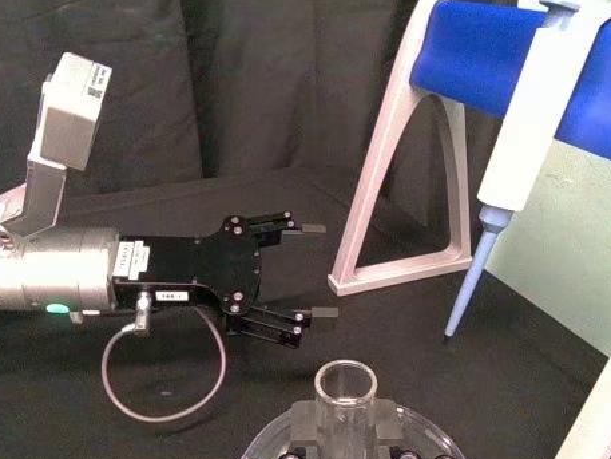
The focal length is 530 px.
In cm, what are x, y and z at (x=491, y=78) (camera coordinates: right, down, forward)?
(12.9, -10.5, 37.1)

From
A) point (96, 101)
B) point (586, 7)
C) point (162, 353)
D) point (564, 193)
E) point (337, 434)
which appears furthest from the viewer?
point (564, 193)

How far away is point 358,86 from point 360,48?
5.4cm

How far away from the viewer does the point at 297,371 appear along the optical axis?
1.415ft

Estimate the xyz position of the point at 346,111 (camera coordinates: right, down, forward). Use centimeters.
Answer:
(6.4, -18.2, 82.5)

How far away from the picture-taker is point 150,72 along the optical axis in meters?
0.70

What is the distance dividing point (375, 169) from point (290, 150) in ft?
1.22

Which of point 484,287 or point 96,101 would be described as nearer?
point 96,101

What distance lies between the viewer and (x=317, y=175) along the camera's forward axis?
819mm

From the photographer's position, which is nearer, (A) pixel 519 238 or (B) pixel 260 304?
(B) pixel 260 304

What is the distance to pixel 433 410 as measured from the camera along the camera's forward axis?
0.40 meters

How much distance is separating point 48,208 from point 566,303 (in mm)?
811

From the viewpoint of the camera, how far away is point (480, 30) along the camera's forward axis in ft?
1.25

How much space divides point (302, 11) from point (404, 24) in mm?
153

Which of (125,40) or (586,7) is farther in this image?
(125,40)

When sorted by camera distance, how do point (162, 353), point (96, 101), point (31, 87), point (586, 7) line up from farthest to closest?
1. point (31, 87)
2. point (162, 353)
3. point (586, 7)
4. point (96, 101)

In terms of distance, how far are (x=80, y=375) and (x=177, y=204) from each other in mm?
337

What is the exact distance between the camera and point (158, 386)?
410mm

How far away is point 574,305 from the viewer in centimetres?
84.2

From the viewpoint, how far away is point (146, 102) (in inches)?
28.14

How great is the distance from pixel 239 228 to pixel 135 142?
0.41m

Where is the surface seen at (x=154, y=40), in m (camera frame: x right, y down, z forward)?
(-0.194, -0.242, 0.685)

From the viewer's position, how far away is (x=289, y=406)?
39.7 cm
